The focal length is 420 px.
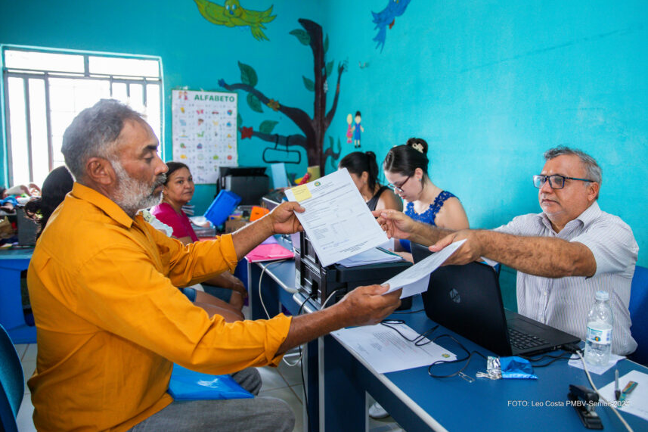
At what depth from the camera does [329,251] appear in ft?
4.94

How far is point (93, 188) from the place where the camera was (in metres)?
1.26

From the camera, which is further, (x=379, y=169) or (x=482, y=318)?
(x=379, y=169)

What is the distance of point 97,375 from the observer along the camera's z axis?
3.69 ft

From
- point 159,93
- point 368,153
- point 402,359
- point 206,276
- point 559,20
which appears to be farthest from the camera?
point 159,93

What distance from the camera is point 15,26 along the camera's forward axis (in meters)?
4.45

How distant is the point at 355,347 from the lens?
1.32 metres

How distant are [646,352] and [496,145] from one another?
164 cm

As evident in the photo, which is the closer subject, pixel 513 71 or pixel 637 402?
pixel 637 402

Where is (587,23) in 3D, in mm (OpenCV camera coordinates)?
(1355, -989, 2189)

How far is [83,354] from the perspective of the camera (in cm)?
112

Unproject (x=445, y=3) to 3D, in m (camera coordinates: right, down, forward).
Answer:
(0.93, -1.61, 3.23)

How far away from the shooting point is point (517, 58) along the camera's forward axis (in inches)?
104

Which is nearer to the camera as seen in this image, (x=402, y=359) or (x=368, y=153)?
(x=402, y=359)

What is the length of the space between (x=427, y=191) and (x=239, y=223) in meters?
1.78

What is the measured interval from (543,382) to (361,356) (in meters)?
0.49

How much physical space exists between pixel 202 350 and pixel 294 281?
1027 mm

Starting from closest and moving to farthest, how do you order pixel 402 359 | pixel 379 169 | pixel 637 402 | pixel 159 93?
pixel 637 402 → pixel 402 359 → pixel 379 169 → pixel 159 93

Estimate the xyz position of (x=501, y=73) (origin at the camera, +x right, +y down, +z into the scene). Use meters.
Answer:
(1.15, -0.93, 2.76)

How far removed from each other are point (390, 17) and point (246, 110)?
223 cm

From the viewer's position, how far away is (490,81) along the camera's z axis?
2.86m

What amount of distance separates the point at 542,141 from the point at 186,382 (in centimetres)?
227

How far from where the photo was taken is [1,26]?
4415 mm
